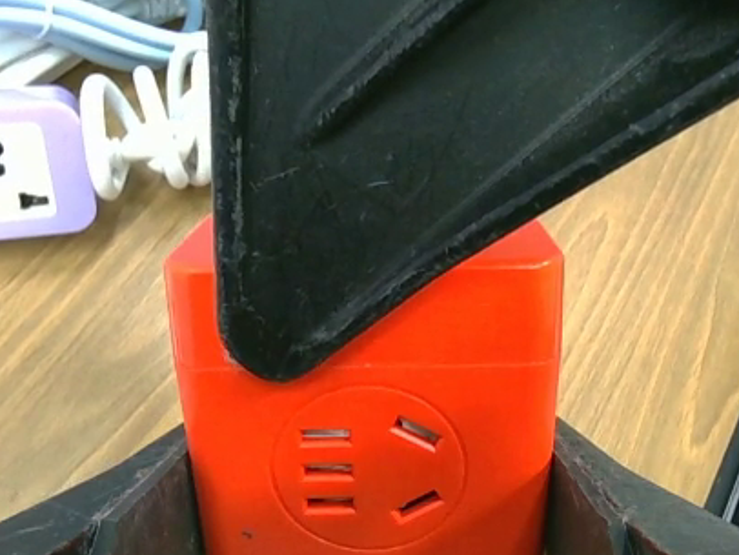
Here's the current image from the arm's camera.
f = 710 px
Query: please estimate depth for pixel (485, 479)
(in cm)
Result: 11.1 cm
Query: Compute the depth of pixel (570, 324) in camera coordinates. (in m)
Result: 0.344 m
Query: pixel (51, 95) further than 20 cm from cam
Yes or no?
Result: Yes
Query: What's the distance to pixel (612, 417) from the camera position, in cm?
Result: 32.7 cm
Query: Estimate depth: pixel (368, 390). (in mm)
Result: 106 mm
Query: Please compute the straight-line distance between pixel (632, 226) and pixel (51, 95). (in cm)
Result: 28.4 cm
